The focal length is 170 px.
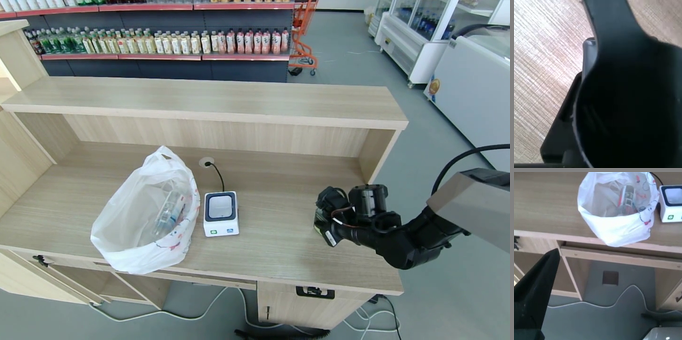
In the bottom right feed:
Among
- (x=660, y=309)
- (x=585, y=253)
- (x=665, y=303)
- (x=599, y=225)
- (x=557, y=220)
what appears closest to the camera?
(x=599, y=225)

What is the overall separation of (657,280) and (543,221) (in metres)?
0.803

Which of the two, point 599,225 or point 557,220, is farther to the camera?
point 557,220

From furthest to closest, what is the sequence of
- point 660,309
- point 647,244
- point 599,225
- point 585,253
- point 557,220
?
point 660,309, point 585,253, point 557,220, point 647,244, point 599,225

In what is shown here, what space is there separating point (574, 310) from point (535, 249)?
557 millimetres

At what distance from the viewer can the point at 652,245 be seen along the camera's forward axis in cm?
46.8

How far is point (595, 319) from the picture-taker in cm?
98.9

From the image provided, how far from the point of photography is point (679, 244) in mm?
464

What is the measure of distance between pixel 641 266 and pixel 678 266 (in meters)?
0.622

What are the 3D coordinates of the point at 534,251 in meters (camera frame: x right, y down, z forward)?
(-0.227, -0.016, 0.615)

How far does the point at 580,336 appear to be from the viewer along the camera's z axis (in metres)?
0.943

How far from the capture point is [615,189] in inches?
23.17

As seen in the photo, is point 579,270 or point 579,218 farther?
point 579,270

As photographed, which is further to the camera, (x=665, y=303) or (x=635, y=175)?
(x=665, y=303)

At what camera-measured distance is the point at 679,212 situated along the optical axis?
1.587ft

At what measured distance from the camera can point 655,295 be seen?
41.35 inches

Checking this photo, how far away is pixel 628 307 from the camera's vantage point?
1.017 metres

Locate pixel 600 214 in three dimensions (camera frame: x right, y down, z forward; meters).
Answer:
(0.008, -0.130, 0.525)

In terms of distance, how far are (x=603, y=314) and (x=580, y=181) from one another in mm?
737

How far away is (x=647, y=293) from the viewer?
1058 millimetres

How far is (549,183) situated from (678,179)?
50.1 cm

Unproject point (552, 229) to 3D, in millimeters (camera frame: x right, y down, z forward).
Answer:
(-136, -80, 507)

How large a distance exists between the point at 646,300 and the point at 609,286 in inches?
9.84
